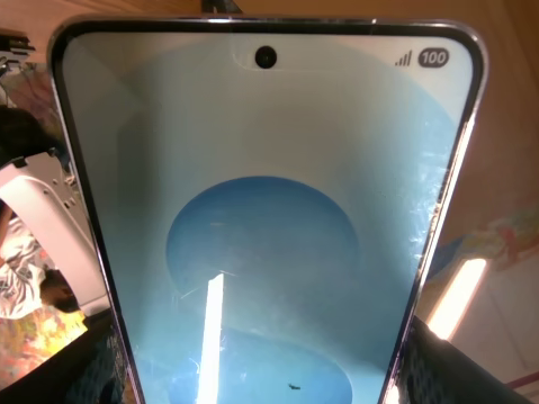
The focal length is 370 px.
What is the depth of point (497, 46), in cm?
76.5
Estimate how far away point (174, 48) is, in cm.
6.2
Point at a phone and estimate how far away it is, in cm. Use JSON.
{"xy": [268, 133], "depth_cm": 6.8}
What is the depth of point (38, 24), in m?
0.495
